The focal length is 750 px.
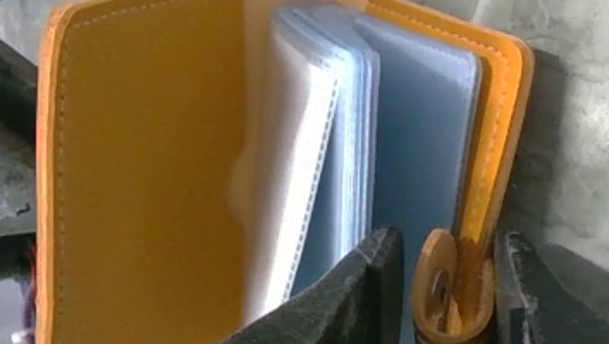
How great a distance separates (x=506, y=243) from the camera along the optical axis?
0.422 ft

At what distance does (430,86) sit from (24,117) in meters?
0.088

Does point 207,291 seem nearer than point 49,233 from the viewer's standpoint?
No

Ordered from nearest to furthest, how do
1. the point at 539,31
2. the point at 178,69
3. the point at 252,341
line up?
1. the point at 252,341
2. the point at 539,31
3. the point at 178,69

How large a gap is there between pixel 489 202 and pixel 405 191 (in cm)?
2.1

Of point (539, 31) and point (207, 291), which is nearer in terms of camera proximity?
point (539, 31)

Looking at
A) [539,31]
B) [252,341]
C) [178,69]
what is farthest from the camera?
[178,69]

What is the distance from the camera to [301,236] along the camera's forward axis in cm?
15.5

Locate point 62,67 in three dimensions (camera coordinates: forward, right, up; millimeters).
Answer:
(146, -42, 19)

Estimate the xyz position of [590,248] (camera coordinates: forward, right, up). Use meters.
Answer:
(0.137, 0.055, -0.015)

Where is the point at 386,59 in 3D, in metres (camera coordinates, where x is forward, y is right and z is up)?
(0.153, 0.017, 0.023)

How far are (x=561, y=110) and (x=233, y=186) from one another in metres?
0.075

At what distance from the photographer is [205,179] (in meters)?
0.169

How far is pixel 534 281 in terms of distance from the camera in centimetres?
10.7

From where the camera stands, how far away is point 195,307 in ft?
0.565

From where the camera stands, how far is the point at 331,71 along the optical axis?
5.59 inches

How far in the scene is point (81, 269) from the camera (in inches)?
6.13

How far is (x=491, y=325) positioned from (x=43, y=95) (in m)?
0.092

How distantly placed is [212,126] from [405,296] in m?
0.055

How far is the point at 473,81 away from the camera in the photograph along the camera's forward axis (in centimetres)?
13.5

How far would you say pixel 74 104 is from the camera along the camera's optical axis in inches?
5.87

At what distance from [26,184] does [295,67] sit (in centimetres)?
5.6
